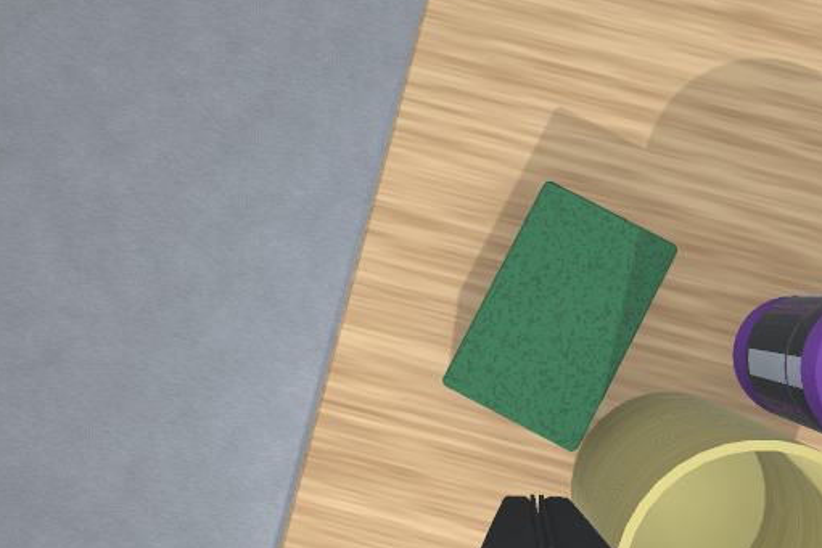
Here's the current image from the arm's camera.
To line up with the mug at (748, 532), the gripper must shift right.
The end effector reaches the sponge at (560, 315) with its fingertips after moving 0.016 m right, 0.039 m up and 0.111 m forward.
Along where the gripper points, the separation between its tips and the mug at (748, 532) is 0.133 m.
